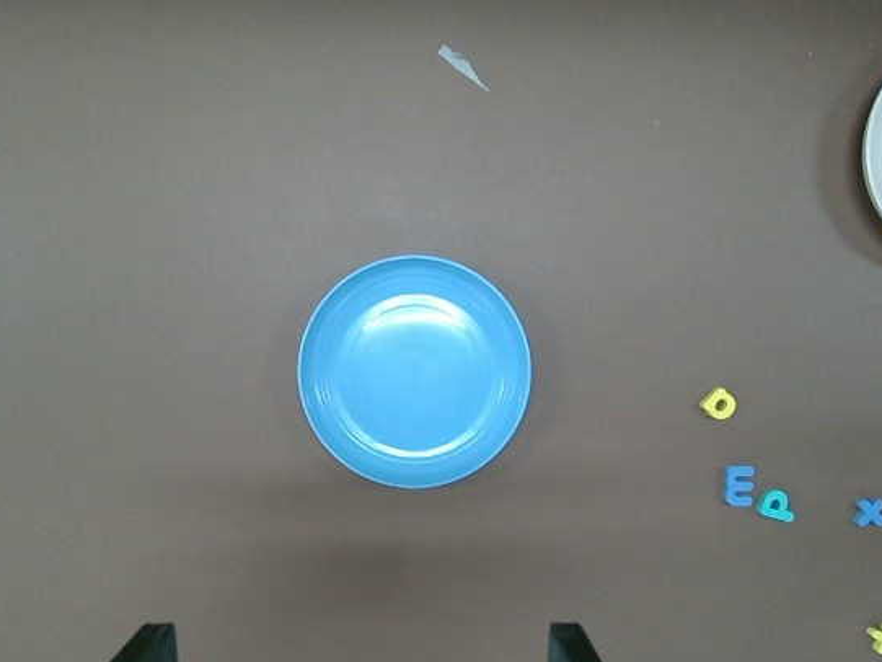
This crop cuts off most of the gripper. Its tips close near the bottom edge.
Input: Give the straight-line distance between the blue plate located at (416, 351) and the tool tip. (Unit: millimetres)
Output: Close to 404 millimetres.
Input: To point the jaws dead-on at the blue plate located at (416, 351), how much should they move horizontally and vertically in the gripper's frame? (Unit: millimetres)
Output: Go 20 millimetres to the right and 69 millimetres up.
